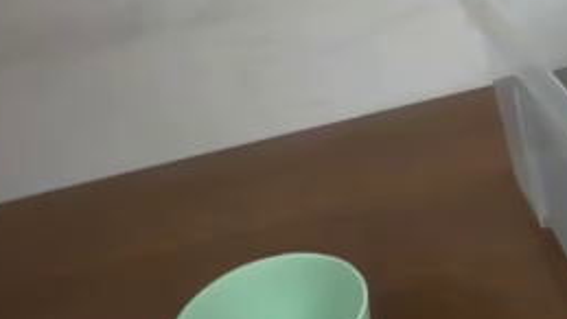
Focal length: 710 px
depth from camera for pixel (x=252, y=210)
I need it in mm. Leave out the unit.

536

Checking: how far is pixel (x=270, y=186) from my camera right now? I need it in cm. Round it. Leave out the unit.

56

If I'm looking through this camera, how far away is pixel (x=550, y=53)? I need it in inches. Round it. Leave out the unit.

17

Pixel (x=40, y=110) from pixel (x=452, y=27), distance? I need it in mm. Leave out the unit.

357

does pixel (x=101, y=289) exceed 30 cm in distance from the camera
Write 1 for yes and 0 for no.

1

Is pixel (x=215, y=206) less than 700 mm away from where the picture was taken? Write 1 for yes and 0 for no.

1

